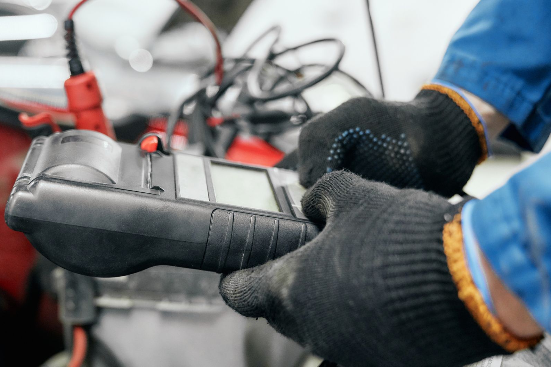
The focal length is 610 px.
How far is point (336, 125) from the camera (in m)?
0.407
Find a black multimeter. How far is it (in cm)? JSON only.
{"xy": [152, 207], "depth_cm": 33.7}
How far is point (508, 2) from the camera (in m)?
0.462
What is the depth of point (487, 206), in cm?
28.6
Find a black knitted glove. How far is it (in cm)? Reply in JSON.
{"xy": [396, 141], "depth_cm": 42.4}
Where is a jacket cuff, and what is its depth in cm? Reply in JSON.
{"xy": [501, 98], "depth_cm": 45.7}
